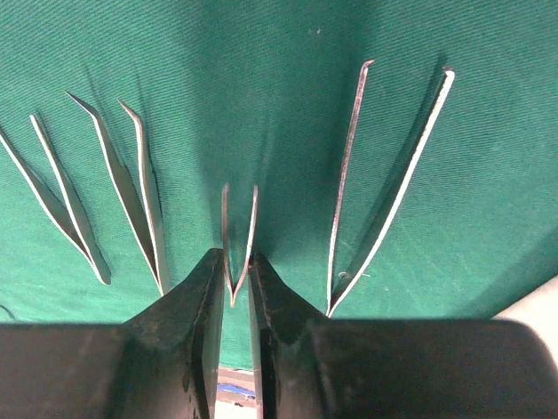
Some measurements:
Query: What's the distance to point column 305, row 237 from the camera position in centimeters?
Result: about 13.8 cm
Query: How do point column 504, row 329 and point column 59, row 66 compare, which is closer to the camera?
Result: point column 504, row 329
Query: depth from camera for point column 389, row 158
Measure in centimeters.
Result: about 10.5 cm
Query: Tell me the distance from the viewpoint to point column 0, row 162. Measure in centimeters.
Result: about 12.8 cm
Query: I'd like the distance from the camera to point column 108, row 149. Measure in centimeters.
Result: about 11.2 cm
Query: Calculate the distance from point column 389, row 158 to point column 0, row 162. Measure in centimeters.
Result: about 13.1 cm
